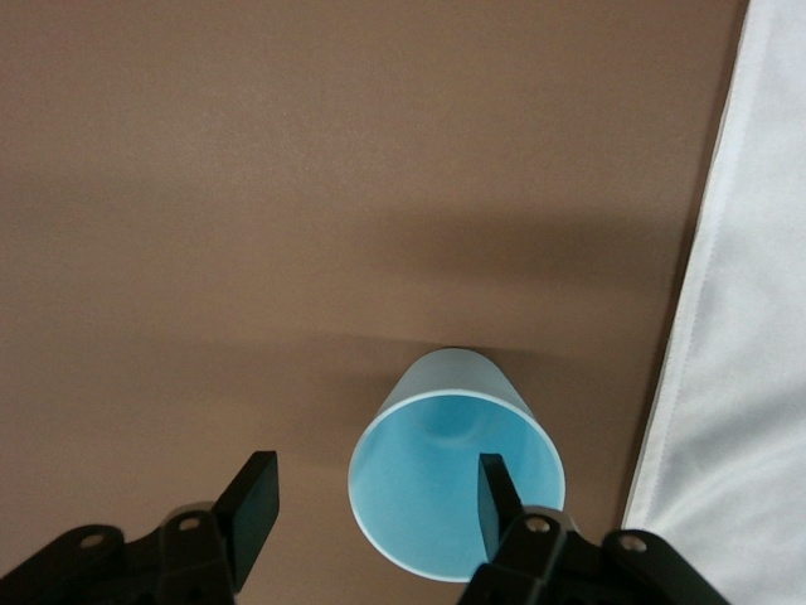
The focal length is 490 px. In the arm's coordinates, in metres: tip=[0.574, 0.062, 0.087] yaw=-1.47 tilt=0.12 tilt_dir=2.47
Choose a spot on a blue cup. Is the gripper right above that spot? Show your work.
Blue cup: pixel (455, 409)
Going straight down, the gripper lands at: (402, 395)
Error right in the image: about 0.027 m
Error up in the image: about -0.008 m
Image right, in the arm's axes = (cos(yaw), sin(yaw)) = (cos(-1.47), sin(-1.47)) = (0.101, -0.995)
Image up, in the arm's axes = (-sin(yaw), cos(yaw)) = (0.995, 0.101)
Move = error right * image right + error up * image up = 0.027 * (0.101, -0.995) + (-0.008) * (0.995, 0.101) = (-0.005, -0.028) m
New position = tip + move = (0.574, 0.062) + (-0.005, -0.028) = (0.569, 0.034) m
Distance to move = sqrt((-0.005)^2 + (-0.028)^2) = 0.028 m
Lined up (within 0.02 m)? 0.028 >= 0.02, so no
